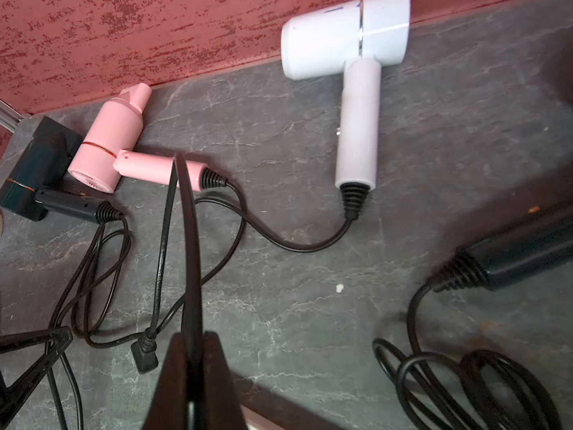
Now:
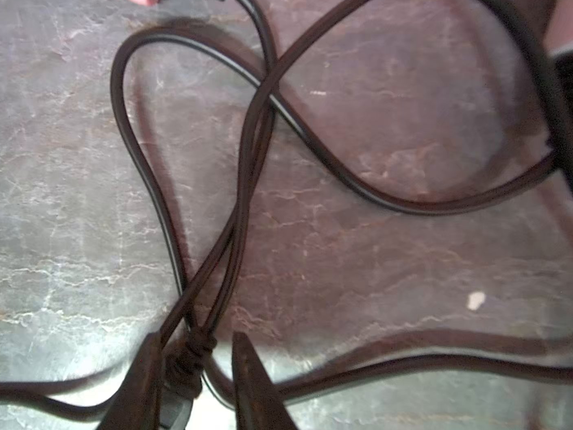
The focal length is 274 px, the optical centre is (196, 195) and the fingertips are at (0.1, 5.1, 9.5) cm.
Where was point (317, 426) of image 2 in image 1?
[275, 354]
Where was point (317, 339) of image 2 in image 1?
[271, 311]
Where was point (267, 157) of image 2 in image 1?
[244, 237]
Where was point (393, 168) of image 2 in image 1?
[295, 235]
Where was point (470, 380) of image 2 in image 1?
[343, 326]
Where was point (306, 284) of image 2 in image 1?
[265, 287]
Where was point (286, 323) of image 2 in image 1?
[258, 305]
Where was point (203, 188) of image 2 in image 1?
[222, 252]
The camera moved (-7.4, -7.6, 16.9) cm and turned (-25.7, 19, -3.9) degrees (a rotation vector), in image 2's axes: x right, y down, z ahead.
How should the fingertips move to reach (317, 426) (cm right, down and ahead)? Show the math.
Same point in image 1: (275, 354)
Lens distortion: small
With the camera's turn undone = (275, 354) rotated by (25.7, -19, 3.9) degrees = (171, 214)
Disparity in y = 214 - 426 = -212 px
Pixels from centre = 214 - 195 = 19 px
Depth = (focal length * move down - pixels from centre * move ahead) / disparity = (274 * (-7.6) - 19 * 16.9) / (-212) = (-2082.4 - 321.1) / (-212) = -2403.5 / (-212) = 11.3 cm
Right of the camera ~ 5.0 cm
Down from the camera ~ 8.9 cm
From the fingertips = (right, down, depth) - fingertips = (5.0, 8.9, 11.3) - (0.1, 5.1, 9.5) = (4.9, 3.8, 1.8) cm
Between the fingers? no
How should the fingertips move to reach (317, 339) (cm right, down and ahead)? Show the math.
Same point in image 1: (271, 311)
Lens distortion: small
With the camera's turn undone = (271, 311) rotated by (25.7, -19, 3.9) degrees = (172, 181)
Disparity in y = 181 - 339 = -158 px
Pixels from centre = 181 - 195 = -14 px
Depth = (focal length * move down - pixels from centre * move ahead) / disparity = (274 * (-7.6) - (-14) * 16.9) / (-158) = (-2082.4 - (-236.6)) / (-158) = -1845.8 / (-158) = 11.7 cm
Right of the camera ~ 5.1 cm
Down from the camera ~ 5.7 cm
From the fingertips = (right, down, depth) - fingertips = (5.1, 5.7, 11.7) - (0.1, 5.1, 9.5) = (5.0, 0.6, 2.2) cm
Between the fingers? no
